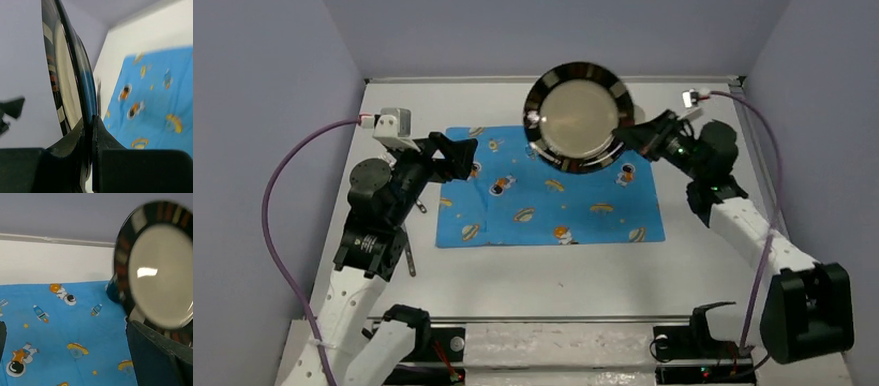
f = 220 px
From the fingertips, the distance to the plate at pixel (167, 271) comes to 260 mm.
